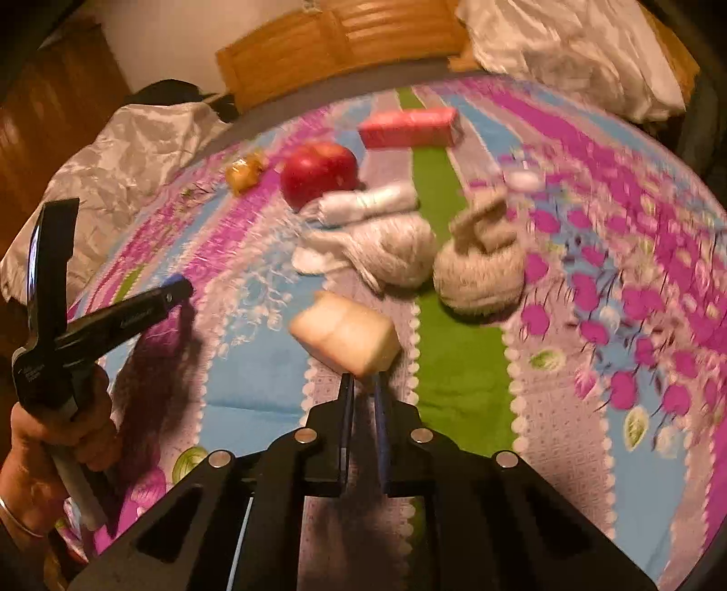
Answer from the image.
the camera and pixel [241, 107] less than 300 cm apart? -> yes
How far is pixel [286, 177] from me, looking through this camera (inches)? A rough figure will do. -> Its depth is about 9 in.
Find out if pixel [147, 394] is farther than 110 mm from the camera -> yes
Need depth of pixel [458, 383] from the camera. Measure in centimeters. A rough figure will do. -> It's about 12 cm away.
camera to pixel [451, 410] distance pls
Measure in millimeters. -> It's about 116 mm away.
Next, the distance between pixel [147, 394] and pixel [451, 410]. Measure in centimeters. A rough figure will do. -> Somewhere around 23 cm.
